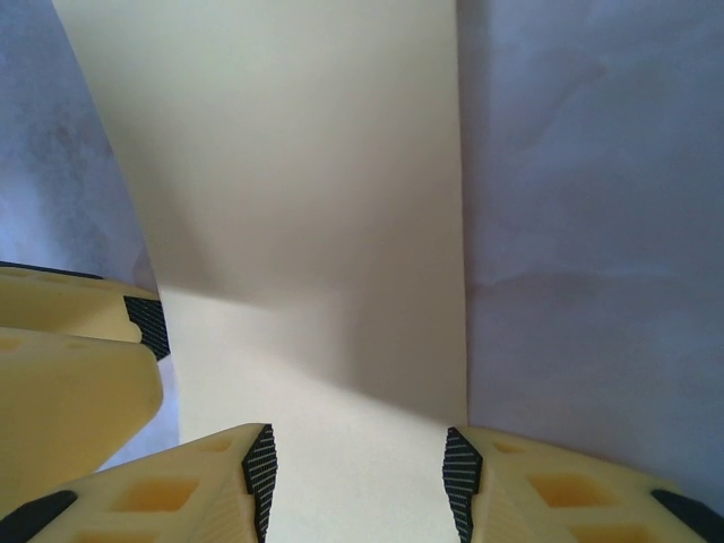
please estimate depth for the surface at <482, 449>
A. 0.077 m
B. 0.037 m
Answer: A
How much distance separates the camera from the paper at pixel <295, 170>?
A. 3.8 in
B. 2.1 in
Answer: A
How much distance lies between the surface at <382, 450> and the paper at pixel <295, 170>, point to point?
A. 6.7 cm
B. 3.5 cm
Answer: A
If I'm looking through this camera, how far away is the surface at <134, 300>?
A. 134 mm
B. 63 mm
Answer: A
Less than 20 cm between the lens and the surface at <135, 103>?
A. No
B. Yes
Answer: B
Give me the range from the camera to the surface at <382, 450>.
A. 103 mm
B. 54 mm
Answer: A
